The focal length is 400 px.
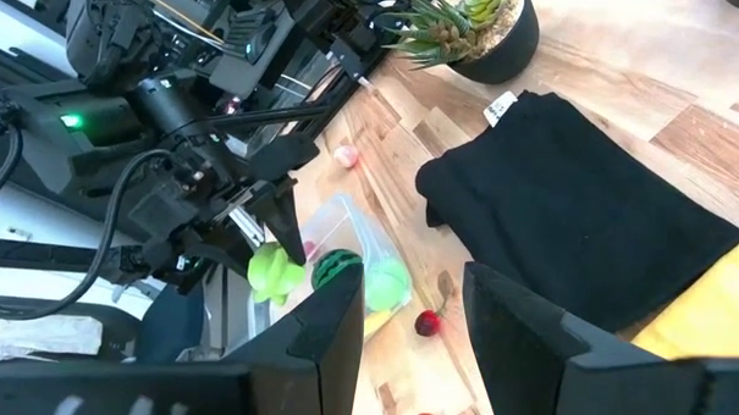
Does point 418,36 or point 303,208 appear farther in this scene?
point 303,208

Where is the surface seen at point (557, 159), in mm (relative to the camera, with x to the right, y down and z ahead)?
(157, -40, 325)

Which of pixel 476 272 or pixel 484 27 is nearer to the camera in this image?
pixel 476 272

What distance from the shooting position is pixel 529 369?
0.067 metres

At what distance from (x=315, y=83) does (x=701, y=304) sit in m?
0.733

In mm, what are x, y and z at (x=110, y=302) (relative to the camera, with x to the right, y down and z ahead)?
(-1227, 449, 1899)

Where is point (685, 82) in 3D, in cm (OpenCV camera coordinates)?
(23.7, -9.4, 28.7)

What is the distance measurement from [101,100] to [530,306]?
327mm

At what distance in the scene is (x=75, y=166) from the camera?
0.907ft

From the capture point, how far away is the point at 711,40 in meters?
0.287

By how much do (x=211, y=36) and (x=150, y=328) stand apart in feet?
7.757

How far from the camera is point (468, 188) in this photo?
1.217ft

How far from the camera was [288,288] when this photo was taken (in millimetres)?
344

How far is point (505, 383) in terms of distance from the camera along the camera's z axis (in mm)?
78

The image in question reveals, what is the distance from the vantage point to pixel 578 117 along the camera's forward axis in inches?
13.20

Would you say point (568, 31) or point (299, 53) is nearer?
point (568, 31)

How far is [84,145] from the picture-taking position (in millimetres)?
278

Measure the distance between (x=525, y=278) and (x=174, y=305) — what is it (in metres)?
1.823

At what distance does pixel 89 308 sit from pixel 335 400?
2.181 metres

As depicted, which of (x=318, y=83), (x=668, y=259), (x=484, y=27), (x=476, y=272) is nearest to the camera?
(x=476, y=272)

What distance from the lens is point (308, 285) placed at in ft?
1.485

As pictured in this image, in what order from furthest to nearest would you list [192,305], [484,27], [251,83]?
[192,305], [251,83], [484,27]

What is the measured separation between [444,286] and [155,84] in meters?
0.294
